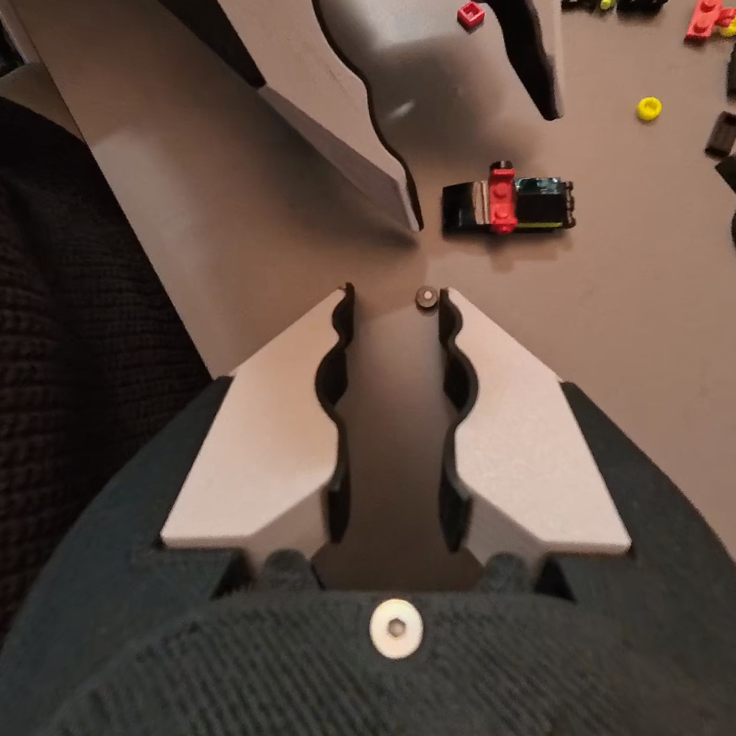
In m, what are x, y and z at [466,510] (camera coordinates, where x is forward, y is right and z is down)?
(0.074, 0.017, 0.023)

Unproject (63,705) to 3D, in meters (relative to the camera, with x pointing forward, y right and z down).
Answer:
(0.053, -0.032, 0.036)

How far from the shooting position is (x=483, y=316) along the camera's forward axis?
11.2cm

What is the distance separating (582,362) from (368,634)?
0.13m

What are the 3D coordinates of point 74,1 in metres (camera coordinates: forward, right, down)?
(0.172, -0.118, -0.150)

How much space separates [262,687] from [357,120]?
0.379 ft

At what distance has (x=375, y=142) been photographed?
113 mm

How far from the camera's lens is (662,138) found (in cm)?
14.7

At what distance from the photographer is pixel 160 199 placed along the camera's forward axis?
0.543 ft

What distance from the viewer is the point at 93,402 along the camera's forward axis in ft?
0.44

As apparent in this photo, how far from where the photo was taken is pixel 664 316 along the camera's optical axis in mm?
145

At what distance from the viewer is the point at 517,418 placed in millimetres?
82

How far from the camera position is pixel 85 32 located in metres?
0.17

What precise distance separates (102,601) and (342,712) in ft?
0.11

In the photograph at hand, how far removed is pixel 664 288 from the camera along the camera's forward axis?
14.5cm

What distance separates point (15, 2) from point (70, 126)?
0.156ft

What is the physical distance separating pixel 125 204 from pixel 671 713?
198 mm
